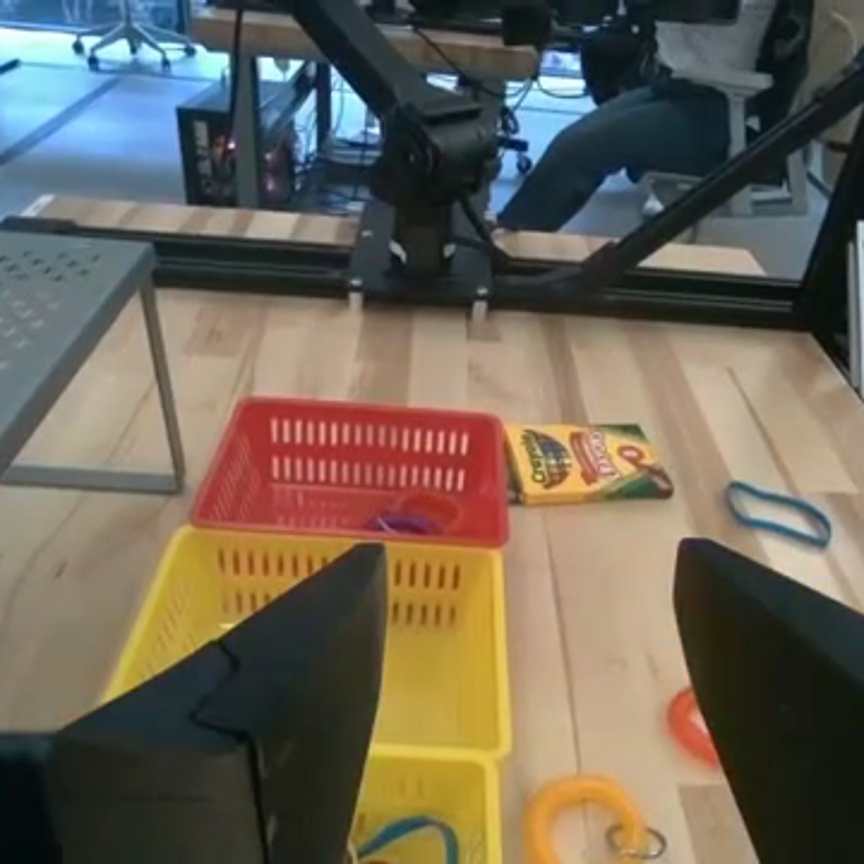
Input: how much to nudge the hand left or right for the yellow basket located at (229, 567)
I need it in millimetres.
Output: 127 left
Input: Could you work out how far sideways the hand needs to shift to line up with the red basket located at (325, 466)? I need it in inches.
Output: 3.9 left
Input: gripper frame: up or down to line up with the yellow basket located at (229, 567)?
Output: down
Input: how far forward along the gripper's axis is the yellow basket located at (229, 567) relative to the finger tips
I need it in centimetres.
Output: 23.2
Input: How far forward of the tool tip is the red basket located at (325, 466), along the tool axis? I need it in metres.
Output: 0.340
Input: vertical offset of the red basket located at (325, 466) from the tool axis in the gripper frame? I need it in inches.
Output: 4.8 down
